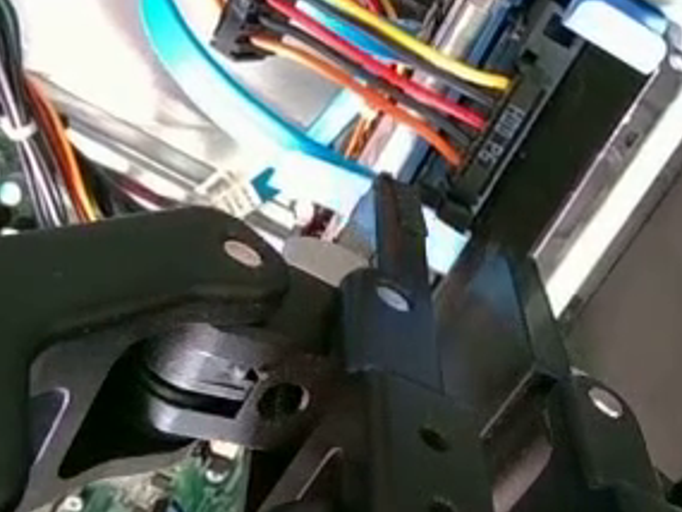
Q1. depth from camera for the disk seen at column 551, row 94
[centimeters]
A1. about 16.5 cm

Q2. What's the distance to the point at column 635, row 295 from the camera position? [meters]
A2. about 0.299 m

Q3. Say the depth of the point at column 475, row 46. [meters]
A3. about 0.171 m

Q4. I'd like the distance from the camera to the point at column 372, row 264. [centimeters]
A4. about 13.2 cm

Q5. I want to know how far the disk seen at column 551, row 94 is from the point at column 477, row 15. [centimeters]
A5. about 2.0 cm

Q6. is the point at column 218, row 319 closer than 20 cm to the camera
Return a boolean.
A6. true

